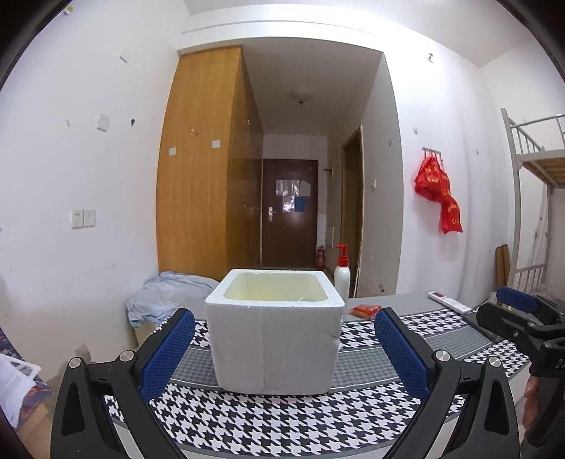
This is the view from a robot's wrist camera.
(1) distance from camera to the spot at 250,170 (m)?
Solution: 2.60
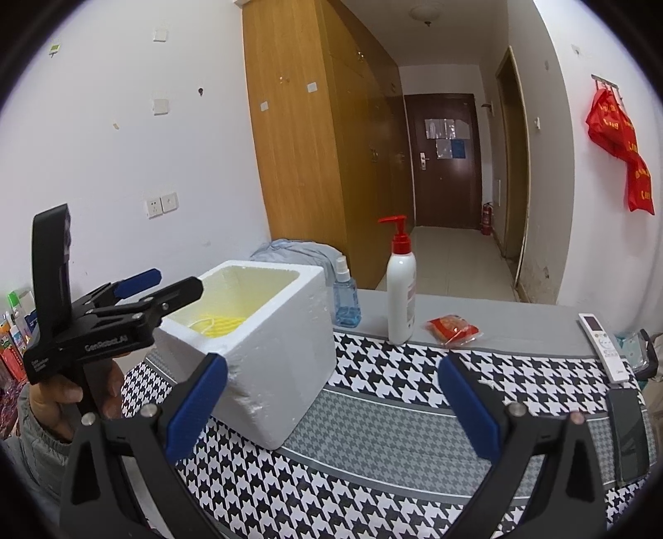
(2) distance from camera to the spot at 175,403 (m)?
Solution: 0.07
